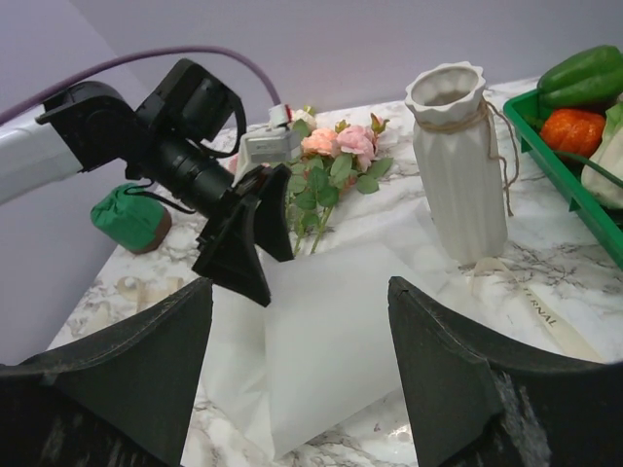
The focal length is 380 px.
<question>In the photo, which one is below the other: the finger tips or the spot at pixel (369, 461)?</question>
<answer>the spot at pixel (369, 461)</answer>
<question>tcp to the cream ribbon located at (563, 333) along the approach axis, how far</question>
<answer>about 95 millimetres</answer>
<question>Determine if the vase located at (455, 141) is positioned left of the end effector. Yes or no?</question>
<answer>no</answer>
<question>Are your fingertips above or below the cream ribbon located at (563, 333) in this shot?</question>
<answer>above</answer>
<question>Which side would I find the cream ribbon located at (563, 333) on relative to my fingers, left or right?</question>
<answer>right</answer>
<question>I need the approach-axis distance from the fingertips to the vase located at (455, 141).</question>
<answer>about 205 millimetres</answer>
